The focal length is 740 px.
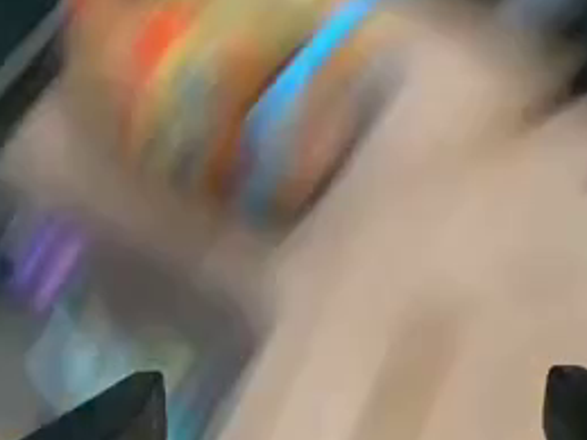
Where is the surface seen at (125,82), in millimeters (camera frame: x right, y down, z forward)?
(-104, -85, 460)

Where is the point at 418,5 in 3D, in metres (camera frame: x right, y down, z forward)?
(0.109, -0.186, 0.656)

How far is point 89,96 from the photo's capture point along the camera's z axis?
50.6cm

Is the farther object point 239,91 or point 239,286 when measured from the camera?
point 239,286

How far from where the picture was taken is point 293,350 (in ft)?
1.591

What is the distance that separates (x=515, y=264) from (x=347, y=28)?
0.775ft

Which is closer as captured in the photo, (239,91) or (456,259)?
(239,91)

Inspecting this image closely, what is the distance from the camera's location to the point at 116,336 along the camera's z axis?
0.455 m

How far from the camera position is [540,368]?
532 mm

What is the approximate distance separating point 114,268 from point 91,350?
0.057m

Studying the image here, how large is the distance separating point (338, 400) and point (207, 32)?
0.244 metres

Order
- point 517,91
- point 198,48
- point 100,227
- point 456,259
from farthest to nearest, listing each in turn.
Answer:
point 517,91 > point 456,259 > point 100,227 > point 198,48

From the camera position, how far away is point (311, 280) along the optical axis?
1.677 feet

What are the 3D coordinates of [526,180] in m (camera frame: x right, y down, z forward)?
(0.190, -0.032, 0.604)

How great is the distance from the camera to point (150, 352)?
0.456 meters

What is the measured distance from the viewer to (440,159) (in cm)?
58.9

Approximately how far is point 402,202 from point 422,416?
6.35 inches

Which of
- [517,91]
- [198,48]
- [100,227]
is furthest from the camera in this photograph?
[517,91]

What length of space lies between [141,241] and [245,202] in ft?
0.246

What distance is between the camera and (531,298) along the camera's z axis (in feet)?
1.821

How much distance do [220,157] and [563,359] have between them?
292 millimetres

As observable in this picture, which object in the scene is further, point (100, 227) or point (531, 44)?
point (531, 44)

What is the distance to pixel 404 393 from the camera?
493 millimetres
